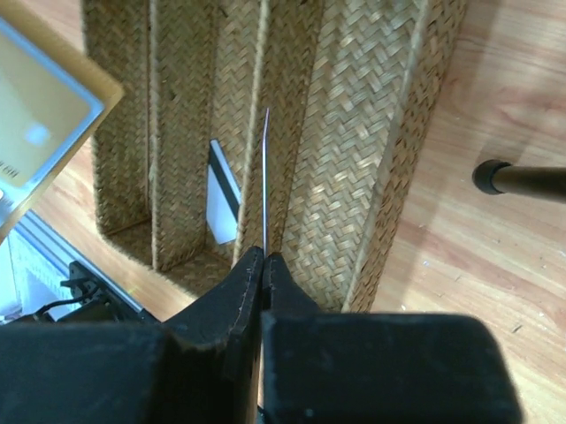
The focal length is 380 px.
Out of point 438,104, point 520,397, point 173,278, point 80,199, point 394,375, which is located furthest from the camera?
point 80,199

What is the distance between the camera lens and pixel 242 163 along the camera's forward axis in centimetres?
31.3

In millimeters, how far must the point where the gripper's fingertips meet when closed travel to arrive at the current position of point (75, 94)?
124

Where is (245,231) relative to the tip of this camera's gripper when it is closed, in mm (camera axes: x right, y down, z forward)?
(-18, -4, 108)

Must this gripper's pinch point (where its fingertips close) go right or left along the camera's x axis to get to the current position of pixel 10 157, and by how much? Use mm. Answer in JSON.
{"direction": "left", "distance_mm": 122}

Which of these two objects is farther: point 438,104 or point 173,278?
point 173,278

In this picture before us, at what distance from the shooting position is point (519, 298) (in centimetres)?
22.7

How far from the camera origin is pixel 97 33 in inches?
11.40

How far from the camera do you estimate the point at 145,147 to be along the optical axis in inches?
14.62

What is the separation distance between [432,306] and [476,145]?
0.11 metres

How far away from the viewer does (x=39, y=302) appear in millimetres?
686

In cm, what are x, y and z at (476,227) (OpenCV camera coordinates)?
(11.6, 0.9, 22.8)

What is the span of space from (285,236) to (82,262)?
375 mm

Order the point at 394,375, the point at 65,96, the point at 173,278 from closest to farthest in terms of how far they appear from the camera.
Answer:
the point at 394,375
the point at 65,96
the point at 173,278

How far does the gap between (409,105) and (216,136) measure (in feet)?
0.60

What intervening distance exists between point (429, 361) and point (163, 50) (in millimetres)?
264

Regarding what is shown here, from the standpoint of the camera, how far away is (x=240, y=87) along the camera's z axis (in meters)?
0.29

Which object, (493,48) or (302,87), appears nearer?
(493,48)

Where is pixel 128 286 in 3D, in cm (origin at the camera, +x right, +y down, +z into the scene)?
(-20.0, 9.7, 48.8)

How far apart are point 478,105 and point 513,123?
20 mm

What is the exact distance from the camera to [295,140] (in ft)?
0.88

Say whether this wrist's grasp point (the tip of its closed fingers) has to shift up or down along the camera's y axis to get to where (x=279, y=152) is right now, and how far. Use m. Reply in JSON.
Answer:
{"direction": "up", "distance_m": 0.057}

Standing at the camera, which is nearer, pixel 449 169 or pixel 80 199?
pixel 449 169

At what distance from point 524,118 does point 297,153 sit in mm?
141

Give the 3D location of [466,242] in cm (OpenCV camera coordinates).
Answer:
(11.3, 1.9, 23.4)

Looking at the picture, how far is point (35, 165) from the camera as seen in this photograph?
183 millimetres

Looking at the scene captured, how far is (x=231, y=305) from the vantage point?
8.9cm
